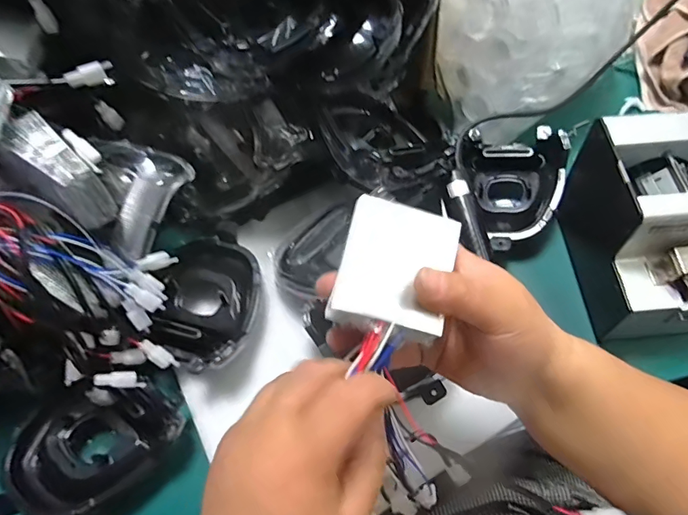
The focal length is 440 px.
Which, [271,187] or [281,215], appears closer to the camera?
[271,187]

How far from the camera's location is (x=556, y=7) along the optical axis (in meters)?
0.453

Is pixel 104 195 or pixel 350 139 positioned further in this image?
pixel 350 139

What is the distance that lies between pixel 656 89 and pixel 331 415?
26.07 inches

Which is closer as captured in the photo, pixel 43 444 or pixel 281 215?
pixel 43 444

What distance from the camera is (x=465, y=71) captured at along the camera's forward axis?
1.746ft

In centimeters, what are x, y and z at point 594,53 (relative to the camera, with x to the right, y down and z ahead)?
(28.6, -23.2, 48.0)

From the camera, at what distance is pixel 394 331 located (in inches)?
8.96

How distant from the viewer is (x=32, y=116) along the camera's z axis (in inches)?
14.81

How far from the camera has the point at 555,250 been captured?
48.8cm

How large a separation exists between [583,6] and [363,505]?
1.691 feet

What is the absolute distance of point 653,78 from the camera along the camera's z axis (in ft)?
1.909

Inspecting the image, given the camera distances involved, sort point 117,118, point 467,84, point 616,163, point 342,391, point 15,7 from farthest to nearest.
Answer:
point 467,84 → point 117,118 → point 15,7 → point 616,163 → point 342,391

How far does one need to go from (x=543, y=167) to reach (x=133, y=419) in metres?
0.510

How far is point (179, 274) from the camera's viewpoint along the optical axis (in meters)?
0.500

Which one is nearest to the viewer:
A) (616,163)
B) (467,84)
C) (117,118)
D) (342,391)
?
(342,391)

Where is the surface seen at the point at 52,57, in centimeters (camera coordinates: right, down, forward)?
(-25.8, -17.9, 44.0)

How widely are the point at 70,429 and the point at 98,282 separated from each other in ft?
0.463

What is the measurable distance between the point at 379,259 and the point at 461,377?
99 mm

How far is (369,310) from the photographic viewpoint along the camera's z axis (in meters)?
0.228

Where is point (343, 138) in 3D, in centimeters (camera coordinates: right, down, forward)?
(0.2, -11.7, 44.4)

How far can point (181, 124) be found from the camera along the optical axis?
501mm

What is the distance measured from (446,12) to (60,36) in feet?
1.278
